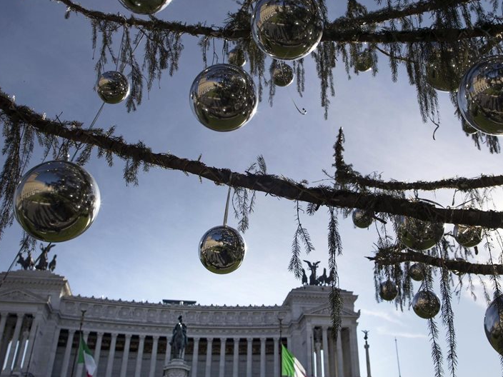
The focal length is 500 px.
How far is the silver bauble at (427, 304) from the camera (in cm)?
490.6
